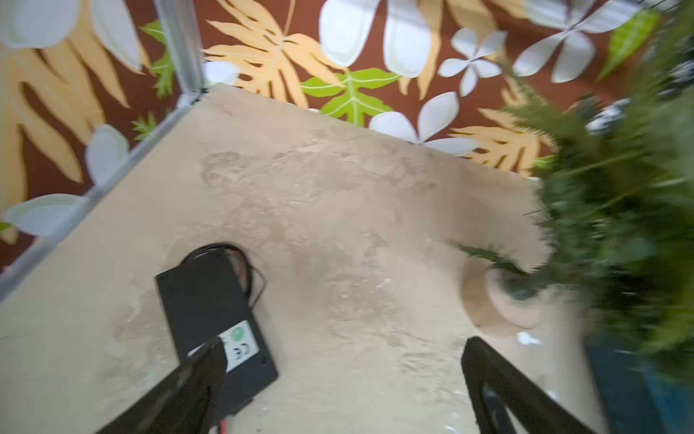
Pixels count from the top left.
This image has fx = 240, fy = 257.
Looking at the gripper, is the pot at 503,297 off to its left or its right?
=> That's right.
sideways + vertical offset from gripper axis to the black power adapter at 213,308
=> The in-plane displacement from the gripper axis to the black power adapter at 213,308 amounts to 12.9 centimetres left and 9.5 centimetres down.
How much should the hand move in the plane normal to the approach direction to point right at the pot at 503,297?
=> In gripper coordinates, pointing the fingers straight at the pot at 503,297 calls for a shift of 18.4 centimetres right and 11.9 centimetres down.
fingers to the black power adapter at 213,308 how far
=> About 19.5 centimetres from the black power adapter at 213,308.
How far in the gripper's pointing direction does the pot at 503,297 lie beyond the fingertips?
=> Still 14.9 centimetres.
